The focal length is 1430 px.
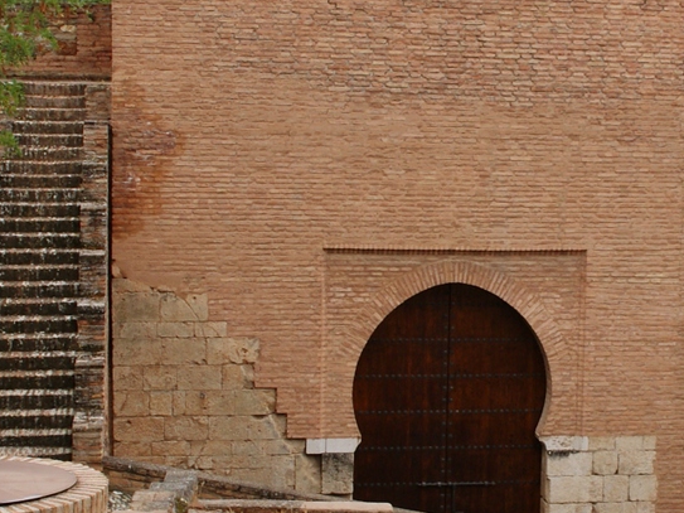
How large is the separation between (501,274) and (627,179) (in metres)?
1.51

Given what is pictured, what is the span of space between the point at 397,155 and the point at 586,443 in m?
3.29

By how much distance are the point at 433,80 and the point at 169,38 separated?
2.43 m

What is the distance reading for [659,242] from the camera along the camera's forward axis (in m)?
13.6

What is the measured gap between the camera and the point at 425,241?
13464 millimetres

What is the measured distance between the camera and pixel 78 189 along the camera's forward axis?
13.3m

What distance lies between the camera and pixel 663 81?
1350 cm

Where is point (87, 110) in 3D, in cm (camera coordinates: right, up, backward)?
(-239, 139, -1409)

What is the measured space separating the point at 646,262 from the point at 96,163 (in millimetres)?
5175

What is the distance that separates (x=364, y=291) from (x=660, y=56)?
142 inches

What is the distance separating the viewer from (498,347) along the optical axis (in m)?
13.8

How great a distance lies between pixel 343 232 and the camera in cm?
1342

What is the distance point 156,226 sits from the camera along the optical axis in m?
13.4

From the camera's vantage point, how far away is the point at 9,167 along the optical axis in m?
13.5

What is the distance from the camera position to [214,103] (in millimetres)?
13343

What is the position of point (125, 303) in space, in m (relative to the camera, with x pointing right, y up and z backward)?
(-1.94, -0.43, -13.35)

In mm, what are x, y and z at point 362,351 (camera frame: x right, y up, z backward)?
(201, -896, -13635)

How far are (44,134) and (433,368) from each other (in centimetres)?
424
